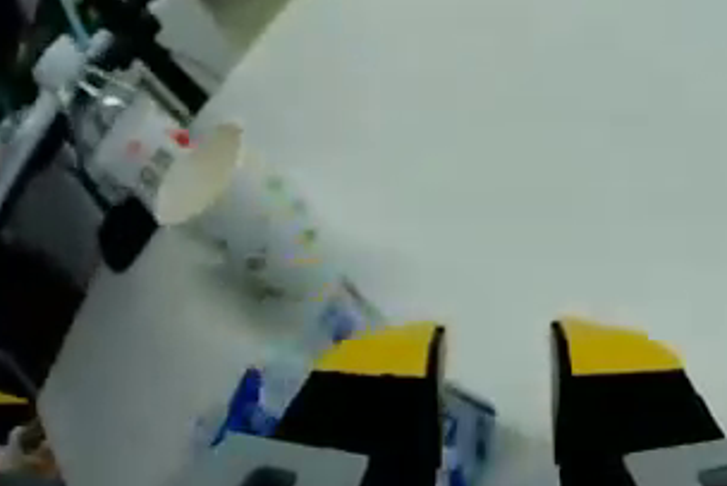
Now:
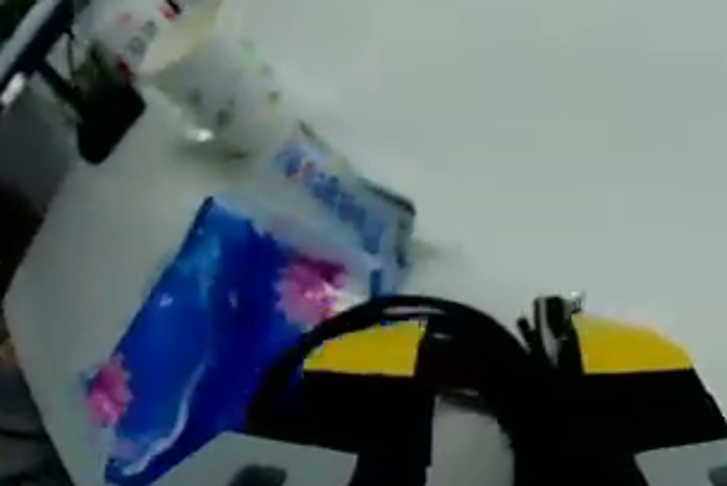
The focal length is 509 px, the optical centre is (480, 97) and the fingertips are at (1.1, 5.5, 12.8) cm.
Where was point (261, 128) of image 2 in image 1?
[299, 270]
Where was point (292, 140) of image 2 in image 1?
[337, 299]
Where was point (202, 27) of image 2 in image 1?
[221, 165]
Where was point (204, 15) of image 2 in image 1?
[224, 146]
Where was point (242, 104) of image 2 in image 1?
[275, 249]
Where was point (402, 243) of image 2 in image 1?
[483, 438]
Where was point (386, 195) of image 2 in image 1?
[464, 396]
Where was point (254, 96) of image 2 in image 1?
[288, 240]
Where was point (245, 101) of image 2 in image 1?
[278, 246]
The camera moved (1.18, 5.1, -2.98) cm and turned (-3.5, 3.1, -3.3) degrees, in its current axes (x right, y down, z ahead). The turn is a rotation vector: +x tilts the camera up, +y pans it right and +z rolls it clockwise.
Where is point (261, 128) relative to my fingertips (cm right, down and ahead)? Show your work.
In image 1: (299, 270)
Lens distortion: too large to triangulate
Depth by eye ≈ 26.9 cm
Right of the camera ≈ -12.4 cm
Down from the camera ≈ 1.8 cm
Offset = (right, down, depth) - fingertips = (-12.4, 1.8, 26.9) - (1.1, 5.5, 12.8) = (-13.5, -3.7, 14.1) cm
Would the fingertips close on that exact spot? no
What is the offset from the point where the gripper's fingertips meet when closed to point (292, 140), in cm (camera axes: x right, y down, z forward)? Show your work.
In image 1: (337, 299)
Lens distortion: too large to triangulate
Depth by eye ≈ 23.1 cm
Right of the camera ≈ -9.0 cm
Down from the camera ≈ 2.1 cm
Offset = (right, down, depth) - fingertips = (-9.0, 2.1, 23.1) - (1.1, 5.5, 12.8) = (-10.1, -3.4, 10.3) cm
Would the fingertips close on that exact spot? no
